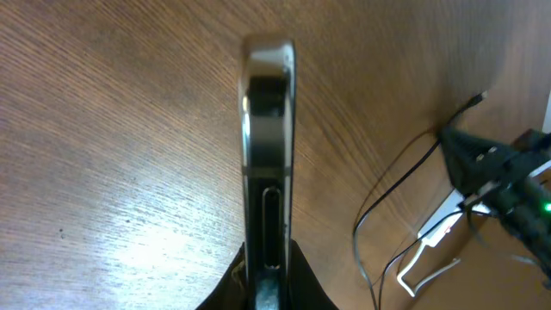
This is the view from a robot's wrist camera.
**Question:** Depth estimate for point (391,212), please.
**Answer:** Approximately 0.427 m.

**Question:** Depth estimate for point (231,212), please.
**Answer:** Approximately 0.248 m.

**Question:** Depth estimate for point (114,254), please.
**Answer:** Approximately 0.204 m.

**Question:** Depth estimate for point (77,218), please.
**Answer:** Approximately 0.178 m.

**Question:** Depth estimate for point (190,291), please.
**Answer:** Approximately 0.266 m.

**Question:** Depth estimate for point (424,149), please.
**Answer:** Approximately 0.392 m.

